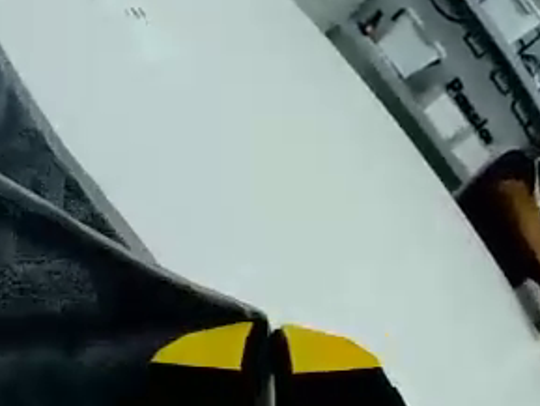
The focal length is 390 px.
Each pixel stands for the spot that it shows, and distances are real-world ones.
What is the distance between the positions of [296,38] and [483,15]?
4.685 feet

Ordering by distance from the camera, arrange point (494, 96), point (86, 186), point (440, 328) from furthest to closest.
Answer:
point (494, 96) → point (440, 328) → point (86, 186)

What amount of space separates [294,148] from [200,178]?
0.438 ft

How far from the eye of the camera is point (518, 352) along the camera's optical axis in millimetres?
587

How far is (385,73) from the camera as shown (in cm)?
173.5

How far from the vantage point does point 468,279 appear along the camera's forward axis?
54.7 cm

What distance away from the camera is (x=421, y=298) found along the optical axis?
0.367 metres

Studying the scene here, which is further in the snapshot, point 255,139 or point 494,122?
point 494,122

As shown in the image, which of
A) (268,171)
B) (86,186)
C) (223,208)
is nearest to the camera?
(86,186)

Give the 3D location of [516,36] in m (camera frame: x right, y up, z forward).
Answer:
(1.186, 0.739, 1.491)

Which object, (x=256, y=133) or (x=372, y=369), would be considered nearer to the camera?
(x=372, y=369)

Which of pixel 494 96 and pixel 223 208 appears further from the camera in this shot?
pixel 494 96

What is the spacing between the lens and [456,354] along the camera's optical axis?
362mm

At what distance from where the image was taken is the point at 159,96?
231 millimetres

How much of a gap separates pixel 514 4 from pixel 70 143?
6.470ft

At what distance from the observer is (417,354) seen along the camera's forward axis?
29.9 cm

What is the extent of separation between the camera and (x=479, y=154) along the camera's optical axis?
1.873 metres

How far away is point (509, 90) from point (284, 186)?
2.486 m

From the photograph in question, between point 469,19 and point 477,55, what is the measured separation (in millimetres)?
228

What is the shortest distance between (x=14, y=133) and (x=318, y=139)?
0.296 m

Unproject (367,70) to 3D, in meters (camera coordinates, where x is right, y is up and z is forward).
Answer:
(0.605, 0.801, 2.286)

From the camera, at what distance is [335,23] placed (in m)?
2.263

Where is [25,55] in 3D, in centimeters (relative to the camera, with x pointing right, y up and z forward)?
(-12.3, 7.0, 16.1)
